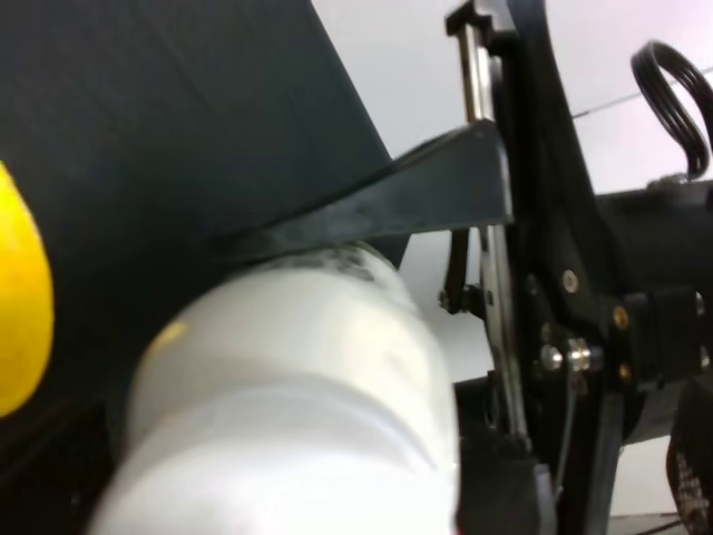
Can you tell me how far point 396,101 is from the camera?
0.619m

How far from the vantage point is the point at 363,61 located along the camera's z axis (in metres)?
0.601

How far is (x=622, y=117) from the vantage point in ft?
1.889

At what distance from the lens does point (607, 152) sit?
59.1cm

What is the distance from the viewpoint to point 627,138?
0.584 metres

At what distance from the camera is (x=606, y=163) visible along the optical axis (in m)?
0.596

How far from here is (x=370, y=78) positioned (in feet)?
1.998

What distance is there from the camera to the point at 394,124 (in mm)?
631

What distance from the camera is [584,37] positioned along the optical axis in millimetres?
547
